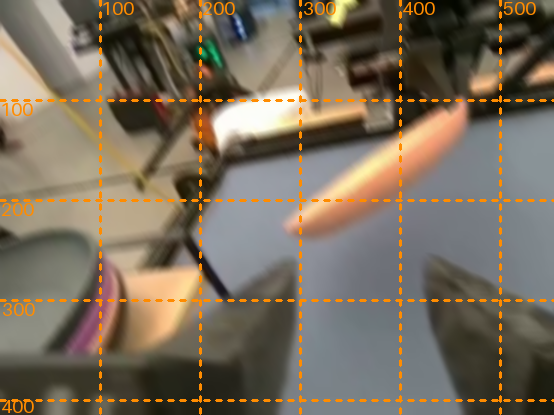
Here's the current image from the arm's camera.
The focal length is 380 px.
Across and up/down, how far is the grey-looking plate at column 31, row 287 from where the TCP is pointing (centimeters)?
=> 21.4 cm to the left; 7.8 cm down
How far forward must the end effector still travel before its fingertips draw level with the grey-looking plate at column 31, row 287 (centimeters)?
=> Roughly 11.9 cm
